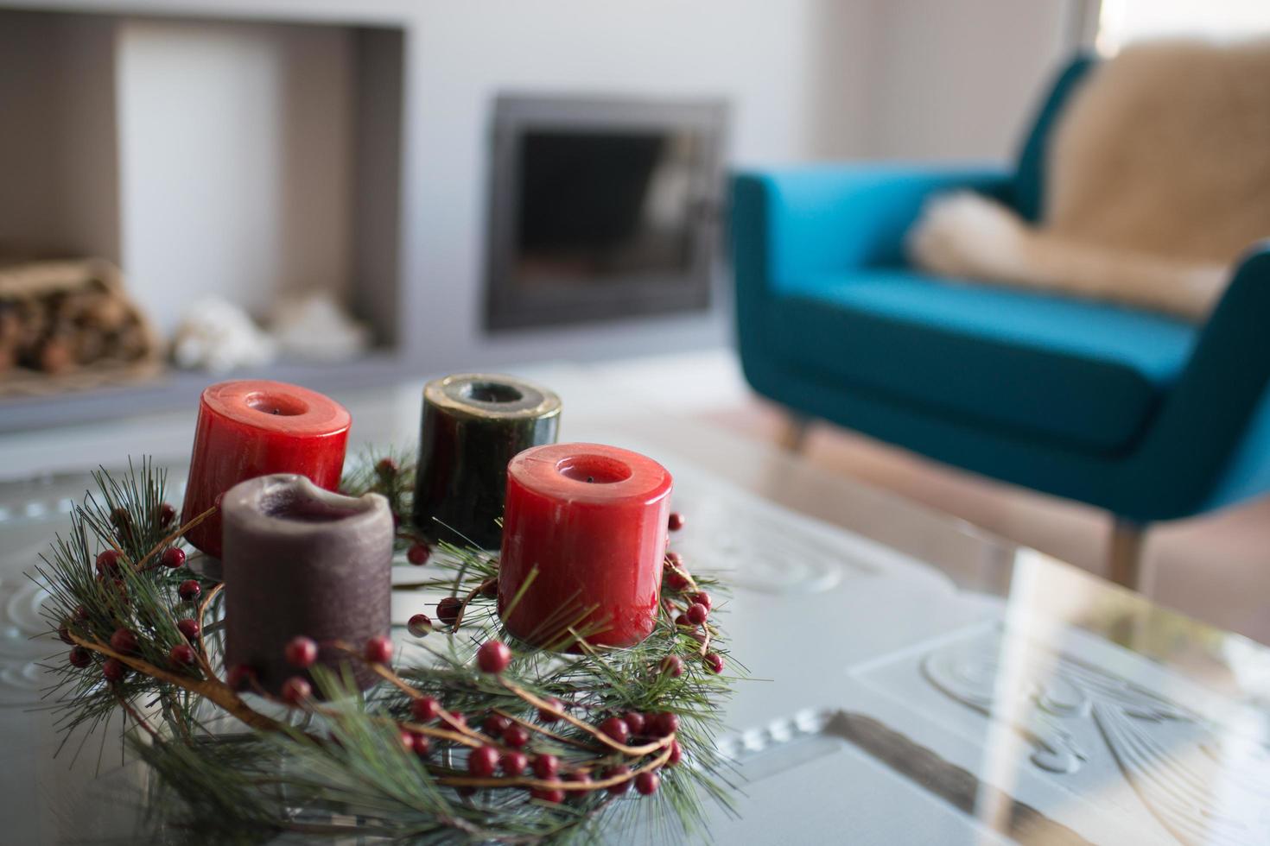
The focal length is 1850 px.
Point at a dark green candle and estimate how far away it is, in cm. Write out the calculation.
Pixel: (475, 451)
Endpoints: (434, 542), (508, 375)
Size in the image = √((508 − 434)² + (542 − 375)²) = 183 px
True size ≈ 8.5 cm
Distance from the camera = focal length × true size / size in the image = 1850 × 8.5 / 183 = 85.9 cm
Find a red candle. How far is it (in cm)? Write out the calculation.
Pixel: (581, 543)
Endpoints: (567, 637), (594, 444)
Size in the image = √((594 − 567)² + (637 − 444)²) = 195 px
True size ≈ 8.0 cm
Distance from the camera = focal length × true size / size in the image = 1850 × 8.0 / 195 = 75.9 cm
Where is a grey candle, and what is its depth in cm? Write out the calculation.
Pixel: (304, 575)
Endpoints: (296, 673), (307, 478)
Size in the image = √((307 − 296)² + (673 − 478)²) = 195 px
True size ≈ 7.5 cm
Distance from the camera = focal length × true size / size in the image = 1850 × 7.5 / 195 = 71.2 cm
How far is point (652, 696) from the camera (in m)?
0.738
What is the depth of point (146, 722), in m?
0.757
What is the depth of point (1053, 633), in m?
0.965
